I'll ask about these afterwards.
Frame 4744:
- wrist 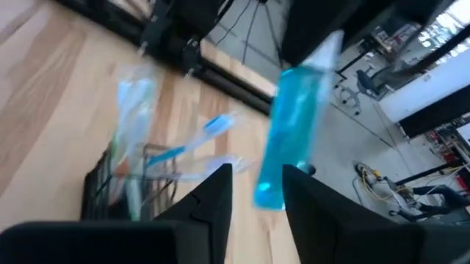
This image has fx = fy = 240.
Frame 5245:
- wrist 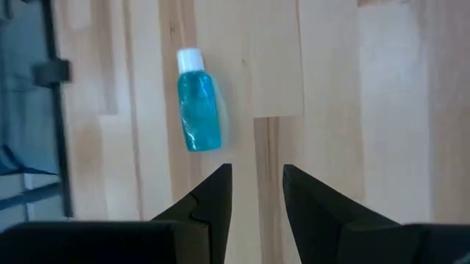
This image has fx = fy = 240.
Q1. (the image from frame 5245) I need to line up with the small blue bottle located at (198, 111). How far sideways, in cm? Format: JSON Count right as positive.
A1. {"right_cm": -4.2}

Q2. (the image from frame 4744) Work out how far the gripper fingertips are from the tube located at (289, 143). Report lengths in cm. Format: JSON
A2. {"estimate_cm": 2.0}

